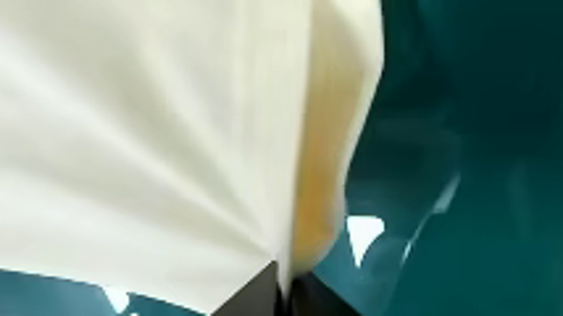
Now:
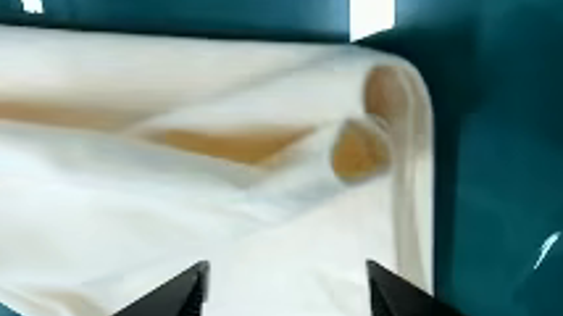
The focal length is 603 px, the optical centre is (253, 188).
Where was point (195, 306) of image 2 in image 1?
on the gripper
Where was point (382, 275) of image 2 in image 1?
on the gripper
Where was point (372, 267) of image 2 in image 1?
on the gripper
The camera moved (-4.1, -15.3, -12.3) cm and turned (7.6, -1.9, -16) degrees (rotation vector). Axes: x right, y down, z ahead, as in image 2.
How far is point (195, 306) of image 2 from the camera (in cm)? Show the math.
Match in image 1: it moves with the camera, so can't triangulate
Depth by eye ≈ 15.5 cm
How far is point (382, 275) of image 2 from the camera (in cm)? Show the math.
Match in image 1: it moves with the camera, so can't triangulate
Depth by eye ≈ 15.3 cm
